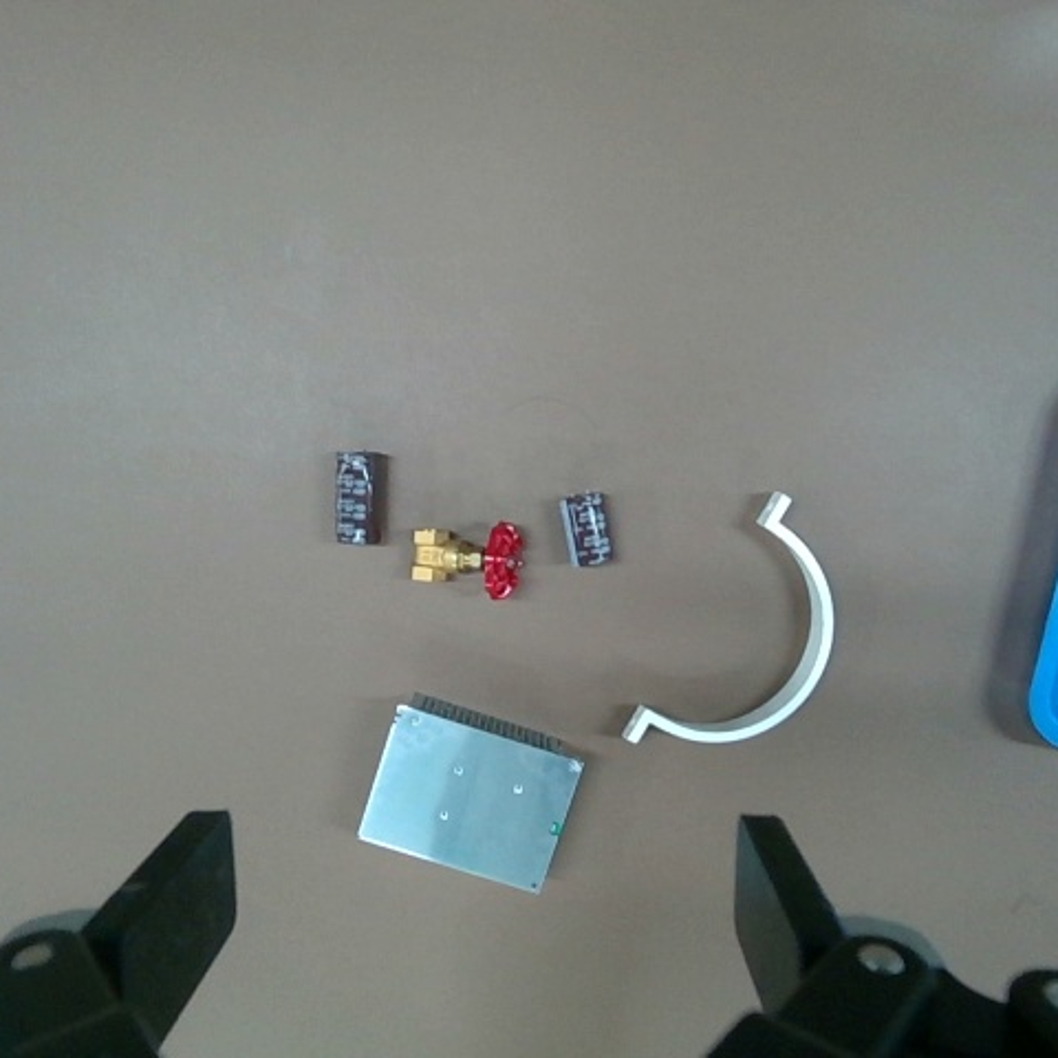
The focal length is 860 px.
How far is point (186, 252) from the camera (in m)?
0.58
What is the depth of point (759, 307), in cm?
58.6
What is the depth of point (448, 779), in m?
0.57
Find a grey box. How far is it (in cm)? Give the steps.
Location: (474, 792)
Endpoints: (379, 763), (564, 820)
Apparent size = sqrt((564 - 379)**2 + (820 - 763)**2) = 194 px
True size ~ 13.0 cm
Depth = focal length * true size / apparent size = 860 * 13.0 / 194 = 57.6 cm
